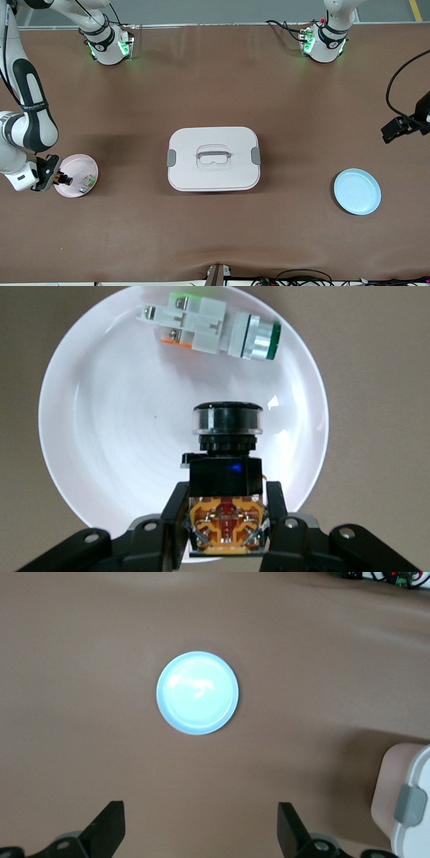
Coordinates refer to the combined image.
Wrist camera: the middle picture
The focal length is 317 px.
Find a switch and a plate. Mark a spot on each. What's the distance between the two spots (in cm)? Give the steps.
Switch: at (227, 484), depth: about 14.3 cm
Plate: at (100, 423), depth: about 21.3 cm
Offset across the image: about 9.3 cm
Depth offset = 21.3 - 14.3 = 7.0 cm
Distance = sqrt(offset across the image^2 + depth offset^2) = sqrt(9.3^2 + 7.0^2) = 11.6 cm
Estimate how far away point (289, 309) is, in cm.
21.2
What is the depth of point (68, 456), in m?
0.210
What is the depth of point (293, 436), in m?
0.212
